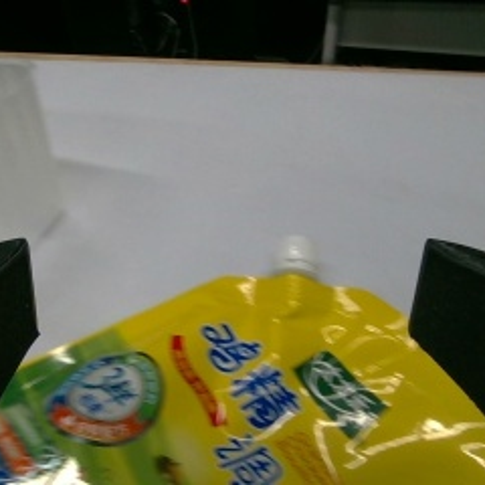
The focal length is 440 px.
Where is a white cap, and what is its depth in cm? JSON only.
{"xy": [296, 255], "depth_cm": 20.6}
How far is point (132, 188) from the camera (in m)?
0.29
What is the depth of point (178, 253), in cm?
24.4
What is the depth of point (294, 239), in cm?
21.3
